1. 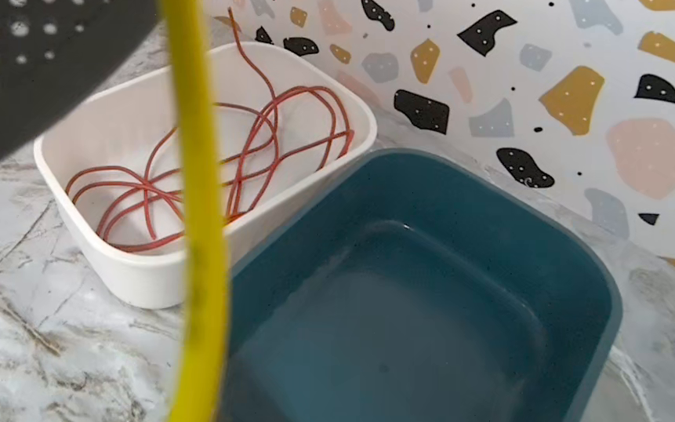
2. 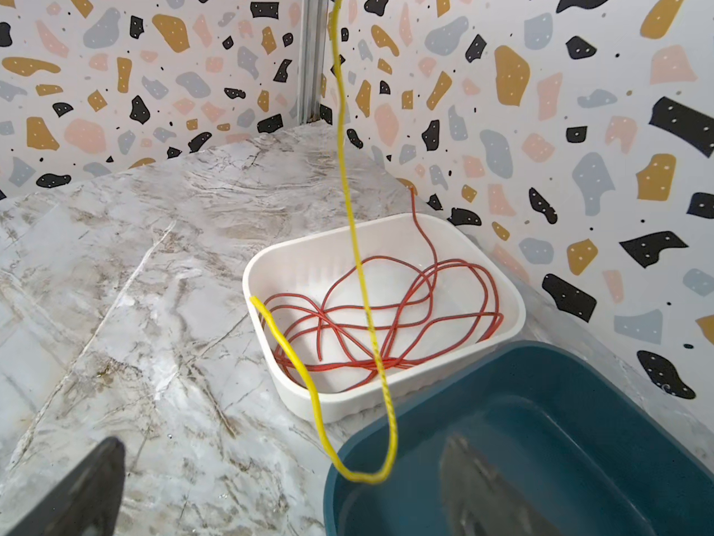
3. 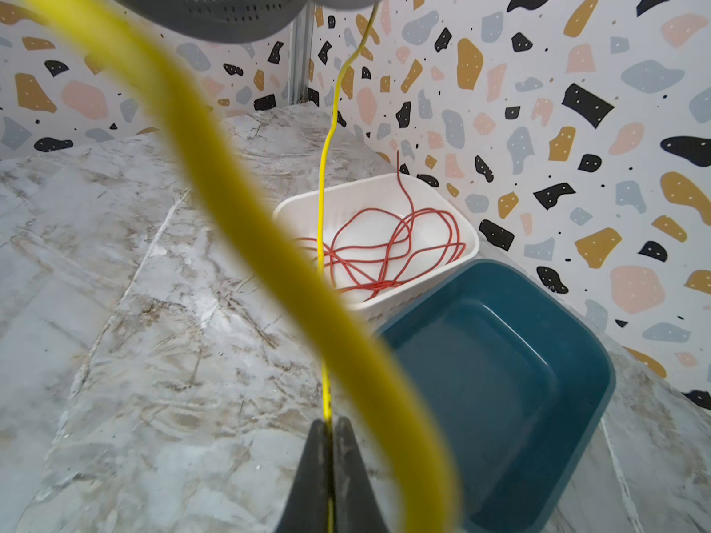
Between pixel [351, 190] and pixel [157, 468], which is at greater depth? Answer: Pixel [351, 190].
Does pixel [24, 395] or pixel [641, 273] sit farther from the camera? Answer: Pixel [641, 273].
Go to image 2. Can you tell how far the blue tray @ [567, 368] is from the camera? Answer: Around 35.1 cm.
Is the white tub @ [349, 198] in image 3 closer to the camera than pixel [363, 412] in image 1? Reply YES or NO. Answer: NO.
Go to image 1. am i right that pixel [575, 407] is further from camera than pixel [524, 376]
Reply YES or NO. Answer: NO.
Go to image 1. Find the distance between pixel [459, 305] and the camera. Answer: Around 40.9 cm.
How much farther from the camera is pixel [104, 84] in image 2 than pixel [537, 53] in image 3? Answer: 11.0 cm.
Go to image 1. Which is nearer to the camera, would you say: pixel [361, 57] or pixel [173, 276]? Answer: Pixel [173, 276].
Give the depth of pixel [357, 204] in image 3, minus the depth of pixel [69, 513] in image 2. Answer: 36.7 cm.
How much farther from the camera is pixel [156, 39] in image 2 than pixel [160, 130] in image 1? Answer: 7.5 cm.
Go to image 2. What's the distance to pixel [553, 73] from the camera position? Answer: Around 41.7 cm.
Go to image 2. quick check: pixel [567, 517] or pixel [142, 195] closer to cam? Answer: Pixel [567, 517].
